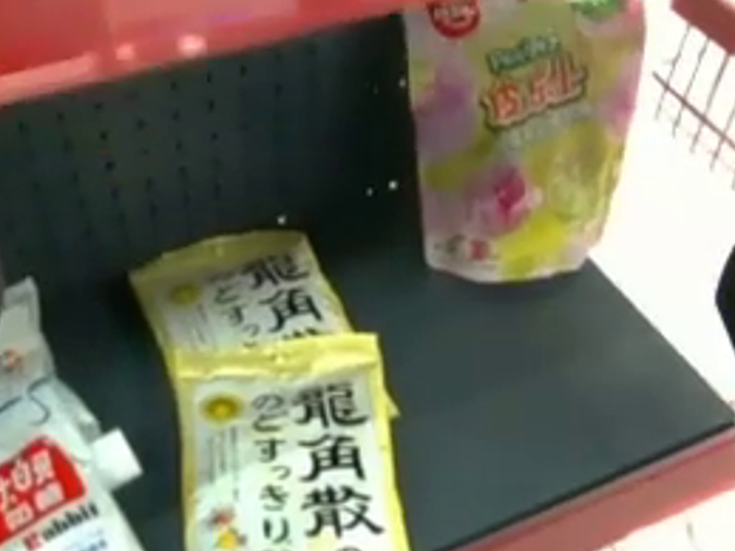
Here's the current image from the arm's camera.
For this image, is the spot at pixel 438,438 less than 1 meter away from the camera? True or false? true
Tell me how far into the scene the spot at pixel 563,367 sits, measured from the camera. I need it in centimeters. About 64.0 centimeters from the camera.
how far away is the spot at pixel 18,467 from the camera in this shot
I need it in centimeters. Maybe 50.6 centimeters.
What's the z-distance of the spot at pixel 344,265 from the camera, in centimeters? I'd estimate 69.2 centimeters.
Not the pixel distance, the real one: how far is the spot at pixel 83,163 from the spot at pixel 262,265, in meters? My estimate is 0.145 meters.
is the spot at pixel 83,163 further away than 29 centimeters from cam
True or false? true
